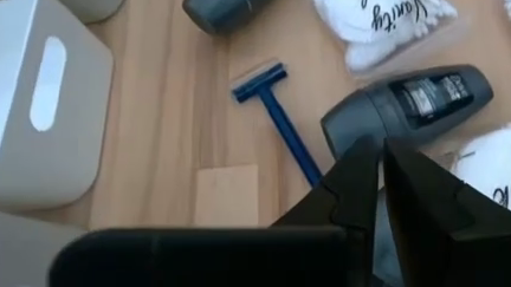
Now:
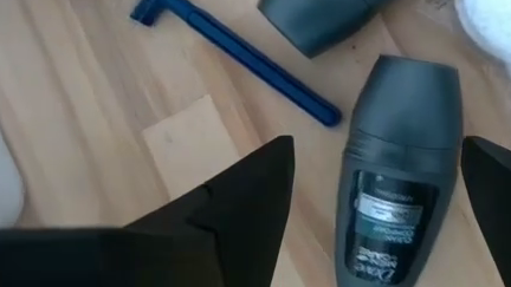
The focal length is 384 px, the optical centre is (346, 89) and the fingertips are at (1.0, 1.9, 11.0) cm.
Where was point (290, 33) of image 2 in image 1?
[336, 148]
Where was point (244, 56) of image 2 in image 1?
[296, 149]
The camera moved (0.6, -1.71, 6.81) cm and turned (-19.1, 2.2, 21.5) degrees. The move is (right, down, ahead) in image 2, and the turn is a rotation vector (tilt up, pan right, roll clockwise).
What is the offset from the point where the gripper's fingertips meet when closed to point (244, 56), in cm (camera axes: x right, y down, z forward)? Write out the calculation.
Match in image 1: (296, 149)
Lens distortion: small
Corrected for the turn = (296, 149) rotated by (19.1, -2.2, -21.5) degrees = (283, 40)
Parallax in x = 283 - 244 = 39 px
Pixels from centre = 283 - 346 = -63 px
Depth = (focal length × move right - pixels from centre × move ahead) / parallax = (384 × 0.6 - (-63) × 6.81) / 39 = (230.4 - (-429.03)) / 39 = 659.43 / 39 = 16.9 cm
Right of the camera = (x - centre x) × depth / focal length = (244 - 346) × 16.9 / 384 = -4.5 cm
Down from the camera = (y - centre y) × depth / focal length = (56 - 89) × 16.9 / 384 = -1.5 cm
Offset = (right, down, depth) - fingertips = (-4.5, -1.5, 16.9) - (1.0, 1.9, 11.0) = (-5.5, -3.4, 5.9) cm
Is that point where the fingertips would close? no
